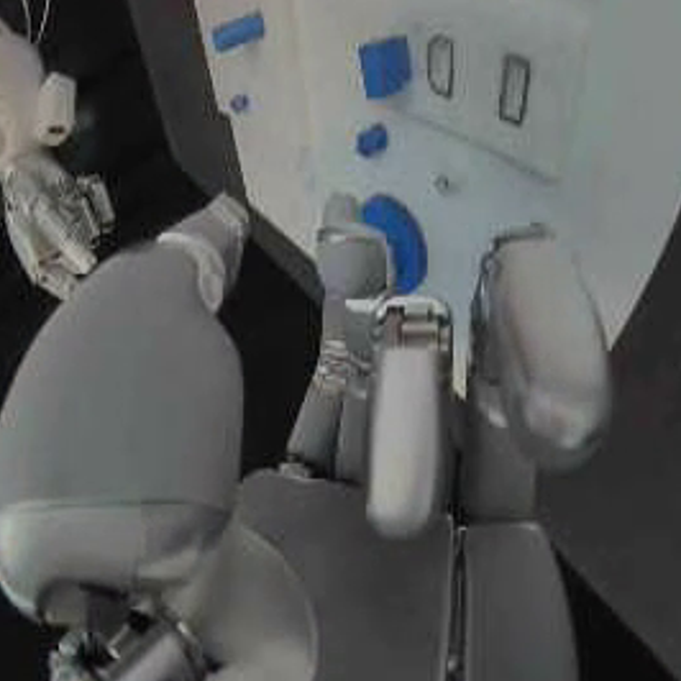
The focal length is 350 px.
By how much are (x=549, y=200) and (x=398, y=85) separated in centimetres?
8.5

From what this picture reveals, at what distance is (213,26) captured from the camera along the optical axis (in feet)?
0.820

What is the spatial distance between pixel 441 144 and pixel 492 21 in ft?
0.212

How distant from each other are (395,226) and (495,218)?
65 mm

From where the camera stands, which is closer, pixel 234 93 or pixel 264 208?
pixel 234 93

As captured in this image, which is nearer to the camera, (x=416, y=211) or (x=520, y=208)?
(x=520, y=208)

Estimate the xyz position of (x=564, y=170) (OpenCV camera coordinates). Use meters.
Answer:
(0.102, -0.055, 0.131)

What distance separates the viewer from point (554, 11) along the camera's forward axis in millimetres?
96

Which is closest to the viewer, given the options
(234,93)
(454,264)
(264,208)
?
(454,264)

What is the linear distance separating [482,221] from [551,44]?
87mm

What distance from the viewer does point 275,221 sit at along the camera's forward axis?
0.390m

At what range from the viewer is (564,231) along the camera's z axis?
14.9 centimetres

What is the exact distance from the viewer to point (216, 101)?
351 mm

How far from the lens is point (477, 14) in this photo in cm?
11.6

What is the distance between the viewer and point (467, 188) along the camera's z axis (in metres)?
0.178

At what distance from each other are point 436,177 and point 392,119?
0.038 meters

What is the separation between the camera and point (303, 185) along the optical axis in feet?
1.001

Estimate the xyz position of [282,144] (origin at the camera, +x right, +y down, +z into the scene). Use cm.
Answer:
(-4.9, -14.2, 29.1)

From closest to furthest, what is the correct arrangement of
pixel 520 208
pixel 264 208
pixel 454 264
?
pixel 520 208 → pixel 454 264 → pixel 264 208

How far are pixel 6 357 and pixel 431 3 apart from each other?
135.2cm

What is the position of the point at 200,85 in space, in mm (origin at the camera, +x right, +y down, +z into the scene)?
(-168, -254, 359)

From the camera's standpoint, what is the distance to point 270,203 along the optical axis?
1.229 feet
